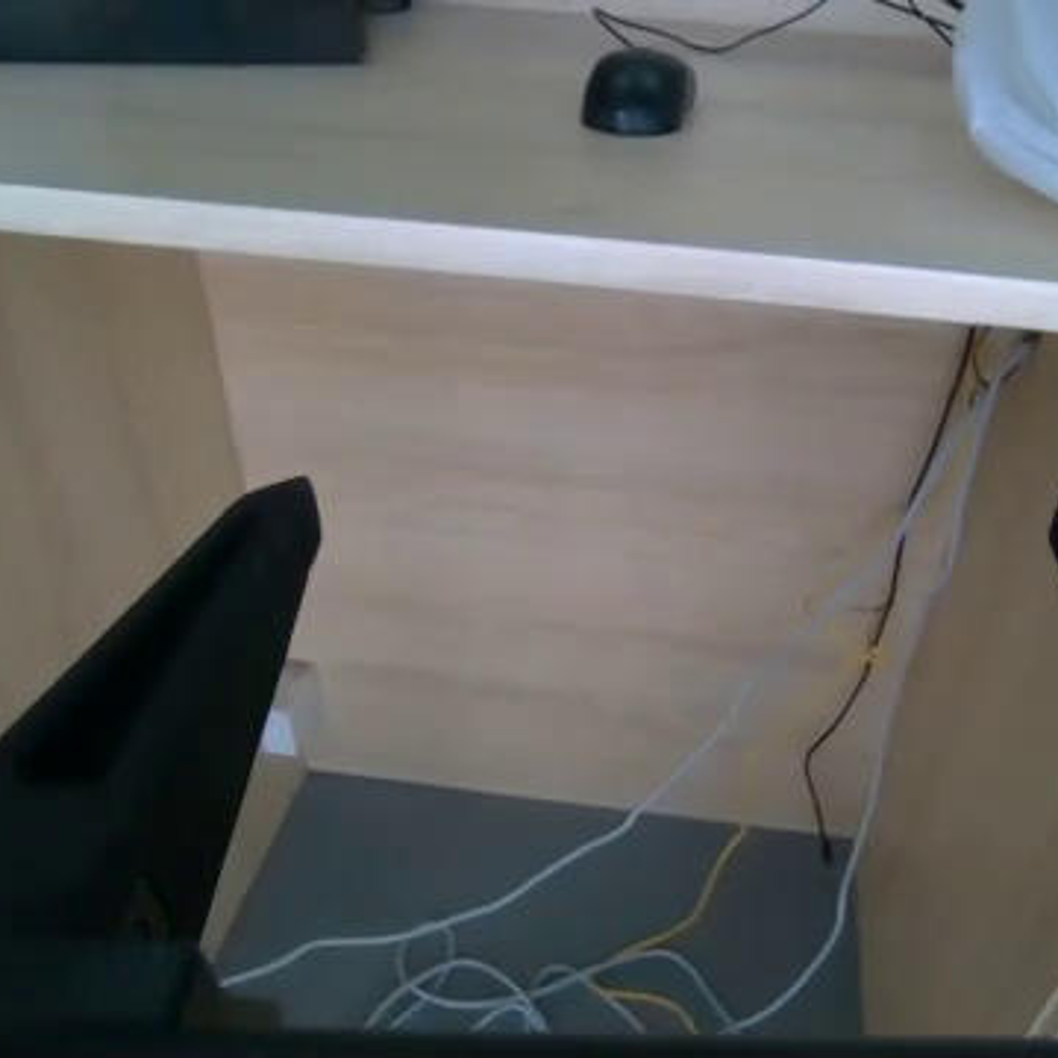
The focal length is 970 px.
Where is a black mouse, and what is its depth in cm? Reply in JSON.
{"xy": [639, 92], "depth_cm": 45.3}
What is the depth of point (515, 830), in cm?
118.3
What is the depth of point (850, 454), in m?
0.88
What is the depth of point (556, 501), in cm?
96.1
